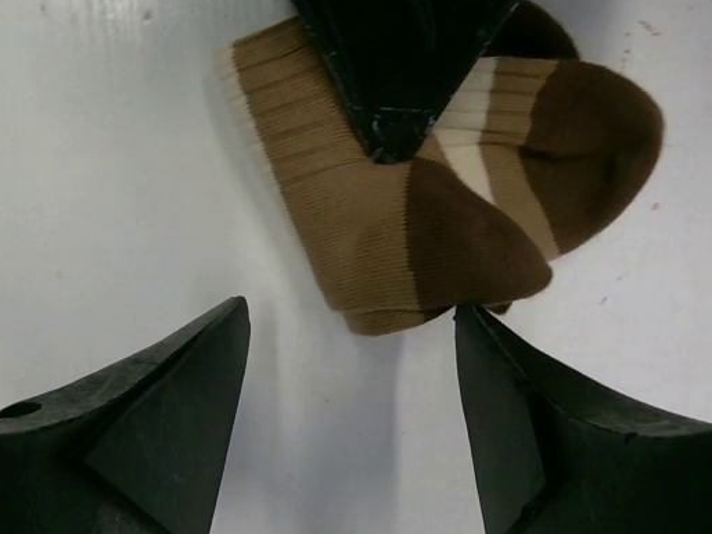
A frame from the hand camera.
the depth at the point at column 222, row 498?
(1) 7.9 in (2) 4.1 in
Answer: (1)
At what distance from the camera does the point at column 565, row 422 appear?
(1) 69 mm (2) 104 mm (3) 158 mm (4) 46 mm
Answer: (1)
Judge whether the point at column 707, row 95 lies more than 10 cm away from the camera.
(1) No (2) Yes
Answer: (2)
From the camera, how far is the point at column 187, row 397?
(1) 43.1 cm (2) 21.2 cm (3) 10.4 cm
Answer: (3)
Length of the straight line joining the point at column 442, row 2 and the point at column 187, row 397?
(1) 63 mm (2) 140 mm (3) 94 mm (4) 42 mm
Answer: (3)
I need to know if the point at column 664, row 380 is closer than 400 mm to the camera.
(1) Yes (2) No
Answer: (1)
